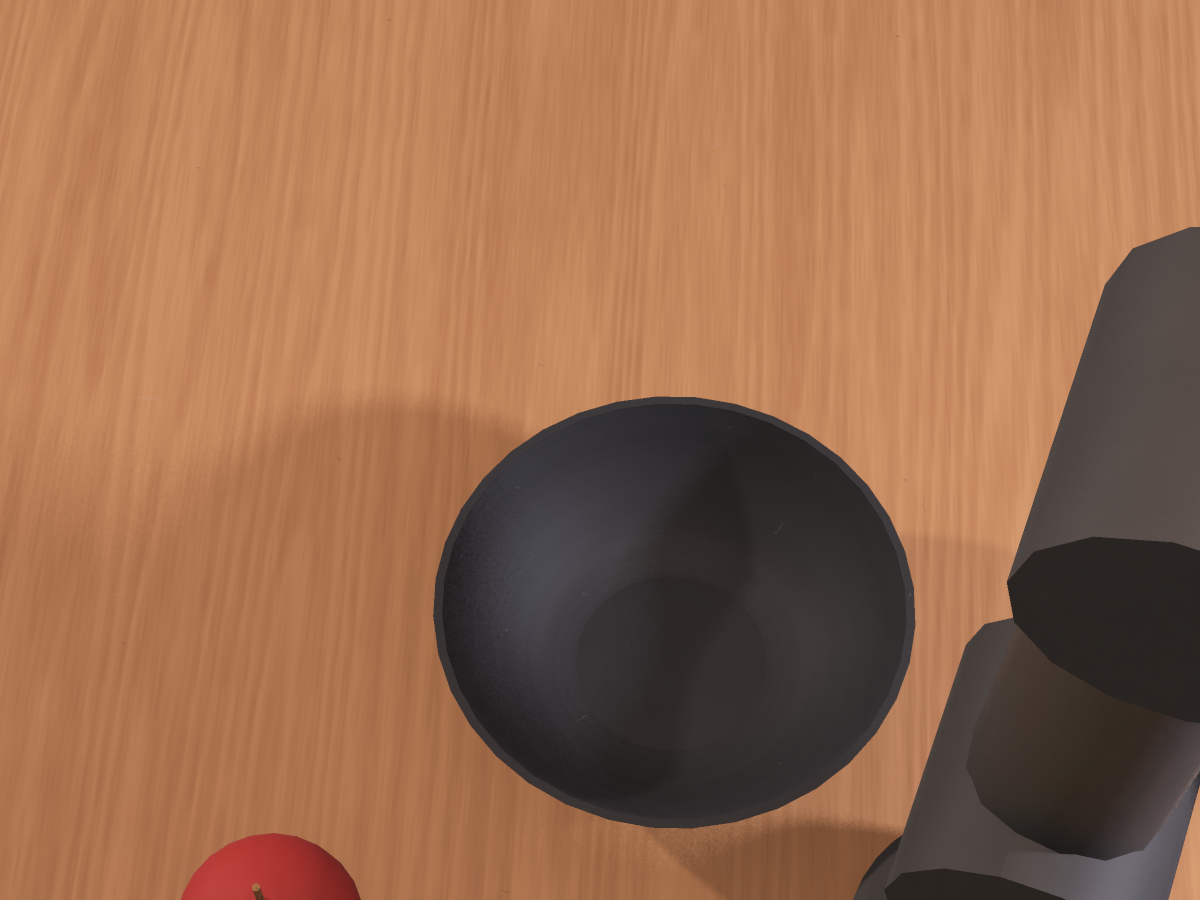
Query: I'd like the distance from the camera to the bowl near (674, 612). Report lengths in inches. Answer in a sentence.
Result: The scene depth at the bowl near (674, 612) is 35.0 in.
Query: I'd like the distance from the camera to the spot at (82, 723). Report lengths in inches. Answer in a sentence.
Result: The scene depth at the spot at (82, 723) is 34.4 in.
Query: I'd like the distance from the camera to the spot at (1175, 224). Report lengths in inches. Answer in a sentence.
Result: The scene depth at the spot at (1175, 224) is 38.5 in.
Query: I'd like the distance from the camera to the spot at (761, 480). Report lengths in inches. Answer in a sentence.
Result: The scene depth at the spot at (761, 480) is 35.0 in.
Query: I'd like the distance from the camera to the spot at (634, 128). Report lengths in inches. Answer in a sentence.
Result: The scene depth at the spot at (634, 128) is 39.5 in.
Query: I'd like the distance from the camera to the spot at (315, 112). Report lengths in inches. Answer in a sentence.
Result: The scene depth at the spot at (315, 112) is 39.7 in.
Query: Quick check: how far is the spot at (315, 112) from the bowl near (674, 612), in inches? Answer in a sentence.
Result: The real-world distance between the spot at (315, 112) and the bowl near (674, 612) is approximately 10.5 in.
